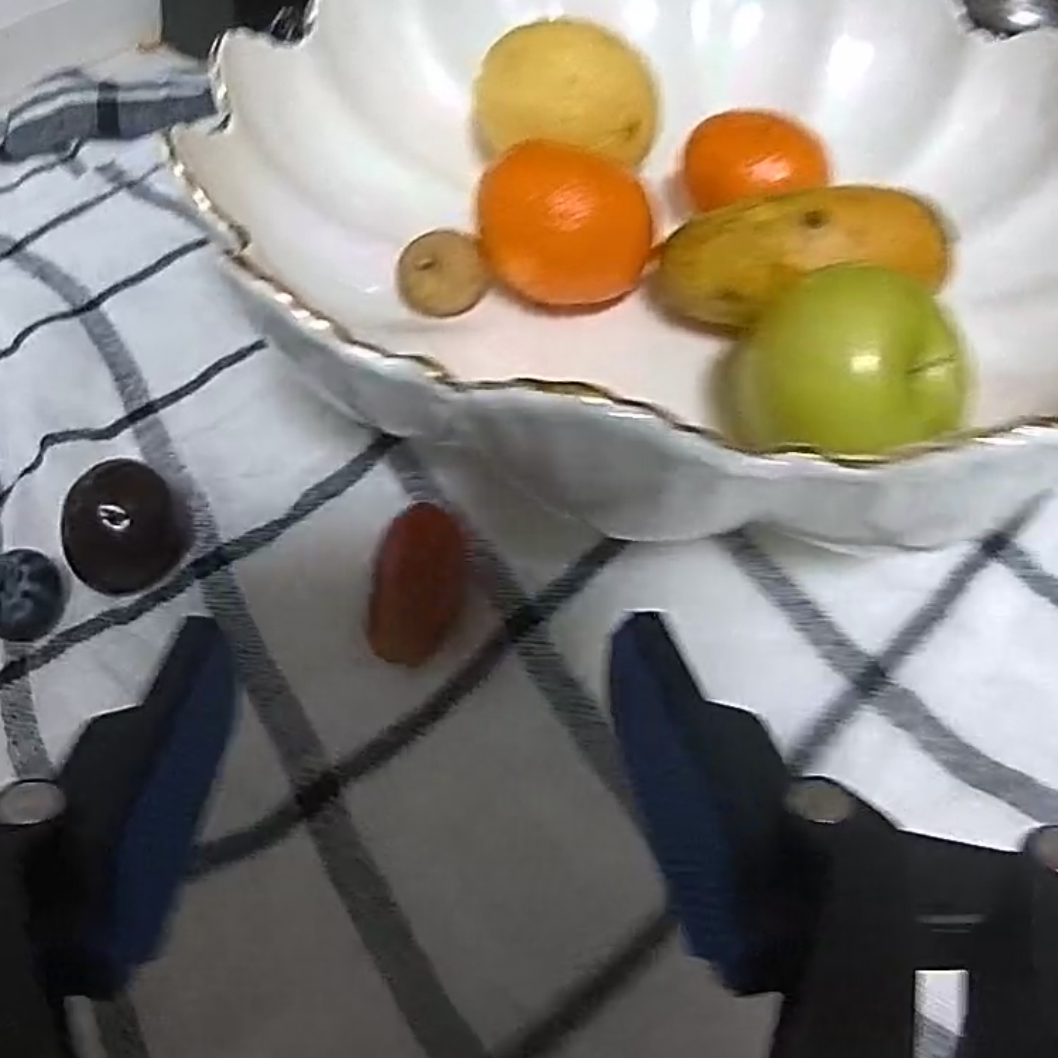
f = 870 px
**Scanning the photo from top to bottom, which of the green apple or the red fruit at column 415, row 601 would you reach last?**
The red fruit.

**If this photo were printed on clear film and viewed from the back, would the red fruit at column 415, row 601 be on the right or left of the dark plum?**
Left.

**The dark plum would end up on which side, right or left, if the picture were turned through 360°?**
Left.

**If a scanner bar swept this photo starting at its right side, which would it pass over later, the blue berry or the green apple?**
The blue berry.

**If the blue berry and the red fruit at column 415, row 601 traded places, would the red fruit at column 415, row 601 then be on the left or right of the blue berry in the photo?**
Left.

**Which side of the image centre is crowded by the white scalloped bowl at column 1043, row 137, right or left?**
Right.

